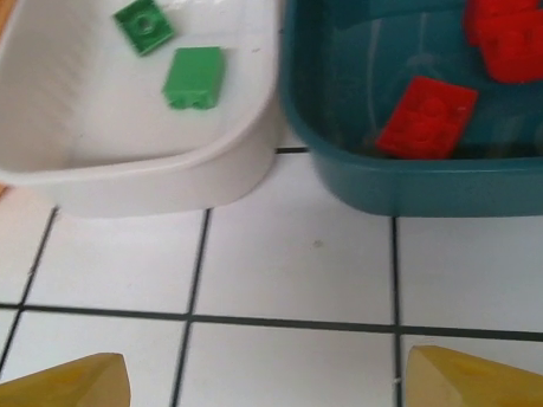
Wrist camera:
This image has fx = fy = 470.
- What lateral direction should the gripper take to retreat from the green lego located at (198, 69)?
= right
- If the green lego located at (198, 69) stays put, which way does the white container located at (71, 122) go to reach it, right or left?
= right
